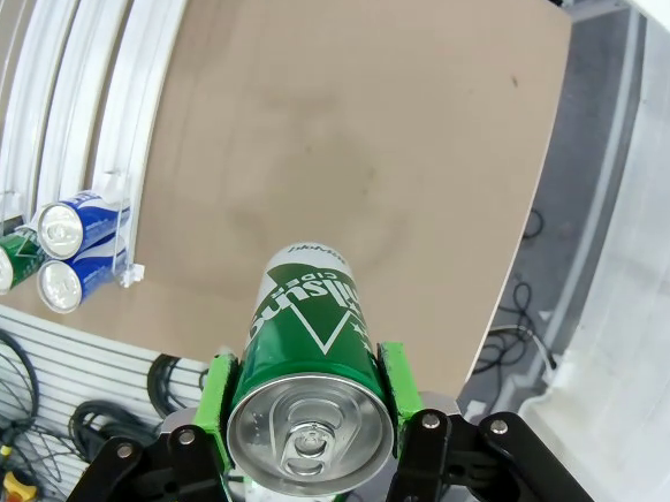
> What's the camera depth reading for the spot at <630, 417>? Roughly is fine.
116 centimetres
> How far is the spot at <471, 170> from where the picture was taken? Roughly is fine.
50 centimetres
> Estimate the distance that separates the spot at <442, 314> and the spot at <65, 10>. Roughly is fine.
63 centimetres
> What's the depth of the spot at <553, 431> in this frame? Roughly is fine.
149 centimetres
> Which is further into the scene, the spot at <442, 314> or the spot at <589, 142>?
The spot at <589, 142>
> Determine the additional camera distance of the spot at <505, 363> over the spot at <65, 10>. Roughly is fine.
126 centimetres
